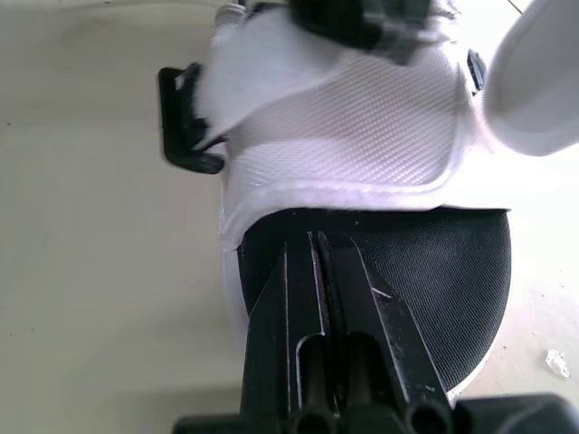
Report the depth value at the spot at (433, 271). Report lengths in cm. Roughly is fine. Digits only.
11
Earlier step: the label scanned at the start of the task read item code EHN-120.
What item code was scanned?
EHN-120
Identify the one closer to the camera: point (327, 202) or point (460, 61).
point (327, 202)
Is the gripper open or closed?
Closed, or nearly so
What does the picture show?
A black gripper reaches over a white sandal-like shoe with a black footbed and straps with black buckles, on a pale surface.
